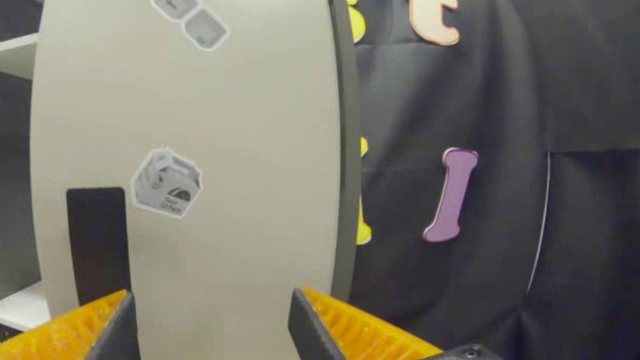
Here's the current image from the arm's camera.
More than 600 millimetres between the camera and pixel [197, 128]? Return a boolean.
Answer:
false
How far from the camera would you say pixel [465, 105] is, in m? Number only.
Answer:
0.88
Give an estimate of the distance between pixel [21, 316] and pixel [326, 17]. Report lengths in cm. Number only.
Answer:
60
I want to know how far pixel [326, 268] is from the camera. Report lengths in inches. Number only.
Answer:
12
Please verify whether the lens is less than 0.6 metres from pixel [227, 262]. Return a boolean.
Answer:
true
